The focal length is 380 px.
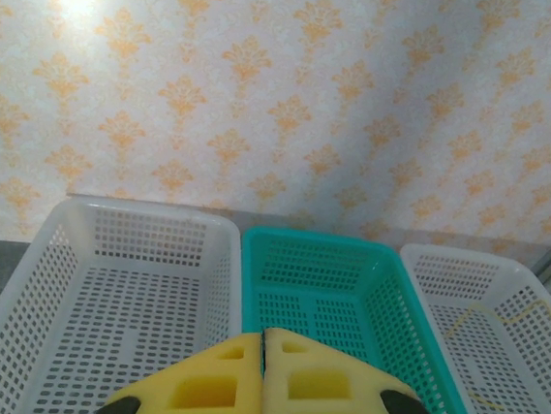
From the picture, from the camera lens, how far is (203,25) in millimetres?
429

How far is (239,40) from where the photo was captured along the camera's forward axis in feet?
1.46

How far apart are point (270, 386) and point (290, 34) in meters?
0.45

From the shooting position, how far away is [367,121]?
1.775 feet

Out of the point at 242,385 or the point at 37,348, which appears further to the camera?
the point at 37,348

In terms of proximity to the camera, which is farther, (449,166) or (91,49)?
(449,166)

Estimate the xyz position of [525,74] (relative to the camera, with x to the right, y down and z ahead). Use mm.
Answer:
(342, -182, 526)

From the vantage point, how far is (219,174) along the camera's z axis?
1.845ft

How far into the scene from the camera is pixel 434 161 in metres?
0.60

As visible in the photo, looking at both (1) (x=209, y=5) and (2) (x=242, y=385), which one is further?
(1) (x=209, y=5)

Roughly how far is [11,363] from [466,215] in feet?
2.34

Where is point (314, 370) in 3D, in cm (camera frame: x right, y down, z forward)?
(0.7, 3.0, 7.1)

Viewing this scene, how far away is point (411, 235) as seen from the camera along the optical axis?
2.323 ft

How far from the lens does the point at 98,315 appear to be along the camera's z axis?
20.42 inches

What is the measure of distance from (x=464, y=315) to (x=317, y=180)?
0.38 metres

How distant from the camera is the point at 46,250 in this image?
47.9 cm

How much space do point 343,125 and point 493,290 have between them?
0.45 m

